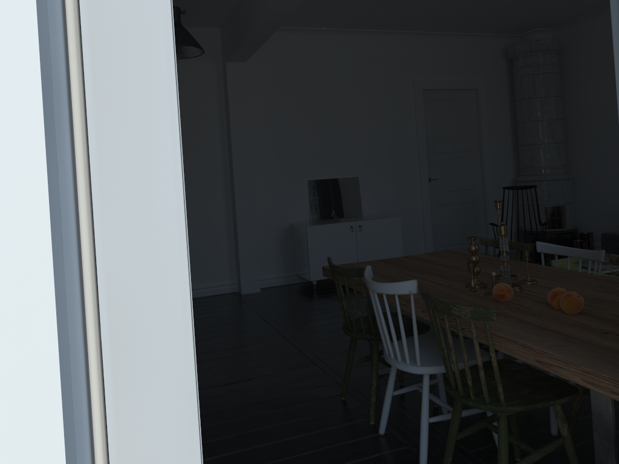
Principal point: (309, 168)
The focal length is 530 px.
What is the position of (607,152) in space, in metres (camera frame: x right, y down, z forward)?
(3.83, -0.21, 6.84)

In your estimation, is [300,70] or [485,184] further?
[485,184]

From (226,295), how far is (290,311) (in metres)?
1.20

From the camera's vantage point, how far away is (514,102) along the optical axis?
774cm

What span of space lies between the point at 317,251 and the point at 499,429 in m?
4.09

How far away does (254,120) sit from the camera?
20.9 ft

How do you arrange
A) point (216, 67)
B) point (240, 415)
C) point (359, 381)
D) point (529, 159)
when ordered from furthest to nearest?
point (529, 159) → point (216, 67) → point (359, 381) → point (240, 415)

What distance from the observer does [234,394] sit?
3.29m

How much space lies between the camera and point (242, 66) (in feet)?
20.1

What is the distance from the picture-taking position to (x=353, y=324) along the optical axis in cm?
289

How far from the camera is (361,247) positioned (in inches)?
244

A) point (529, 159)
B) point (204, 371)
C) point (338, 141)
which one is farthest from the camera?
point (529, 159)

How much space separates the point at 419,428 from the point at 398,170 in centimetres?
457

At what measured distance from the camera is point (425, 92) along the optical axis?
727cm

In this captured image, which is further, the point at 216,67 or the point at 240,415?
the point at 216,67

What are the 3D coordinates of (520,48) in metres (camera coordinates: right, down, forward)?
(2.87, -1.63, 7.24)

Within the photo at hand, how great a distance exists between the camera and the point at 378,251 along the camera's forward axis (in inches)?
247

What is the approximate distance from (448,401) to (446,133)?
4.87 meters

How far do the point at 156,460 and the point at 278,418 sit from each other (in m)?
2.90

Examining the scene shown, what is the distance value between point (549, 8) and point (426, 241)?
327 centimetres

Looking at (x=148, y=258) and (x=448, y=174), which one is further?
(x=448, y=174)

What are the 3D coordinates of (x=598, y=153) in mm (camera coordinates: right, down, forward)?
(3783, -194, 6976)

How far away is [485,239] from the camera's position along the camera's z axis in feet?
11.5
